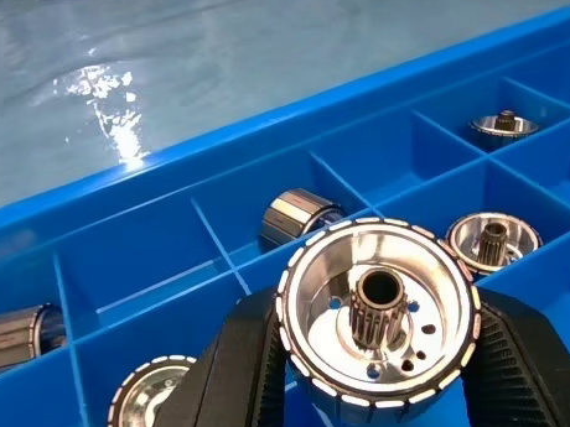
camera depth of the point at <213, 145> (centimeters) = 19.3
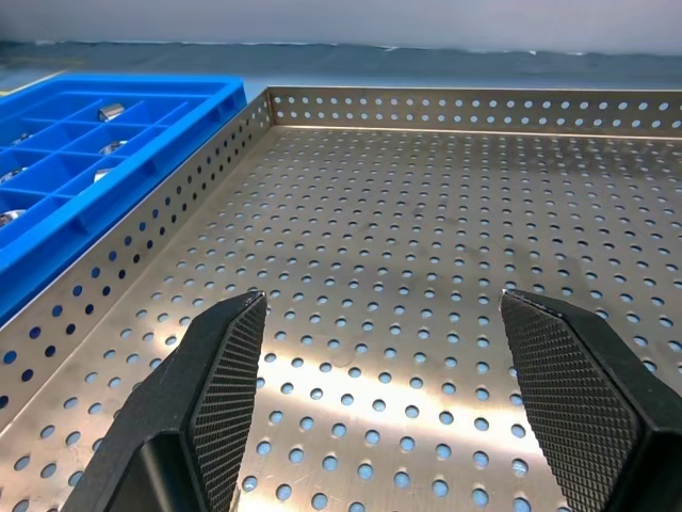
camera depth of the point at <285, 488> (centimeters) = 19.0
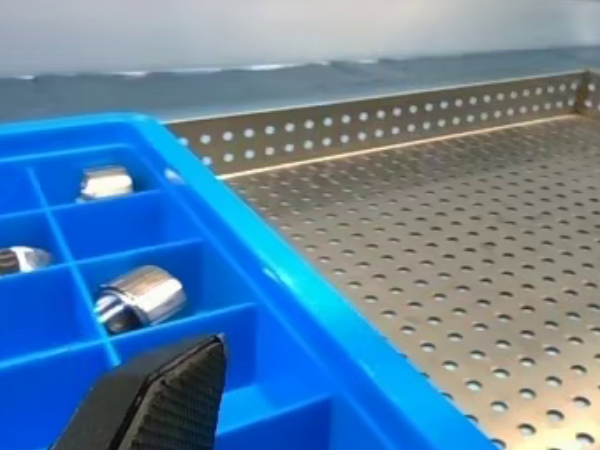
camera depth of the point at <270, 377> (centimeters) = 24.5
